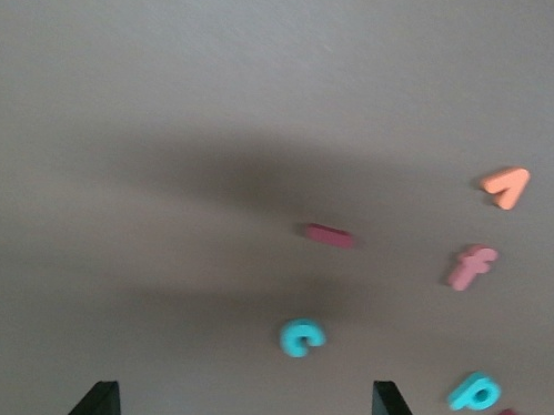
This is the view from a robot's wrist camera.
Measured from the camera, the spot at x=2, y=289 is 262 mm away.
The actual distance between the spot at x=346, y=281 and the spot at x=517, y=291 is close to 115 mm.
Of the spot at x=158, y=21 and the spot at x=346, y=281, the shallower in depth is the spot at x=158, y=21.
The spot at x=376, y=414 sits 137 mm from the camera.
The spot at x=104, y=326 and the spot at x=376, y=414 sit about 198 mm from each other.
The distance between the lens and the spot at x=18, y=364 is 276 mm.
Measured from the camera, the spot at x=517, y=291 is 281 mm away.
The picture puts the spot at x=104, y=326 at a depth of 272 mm.
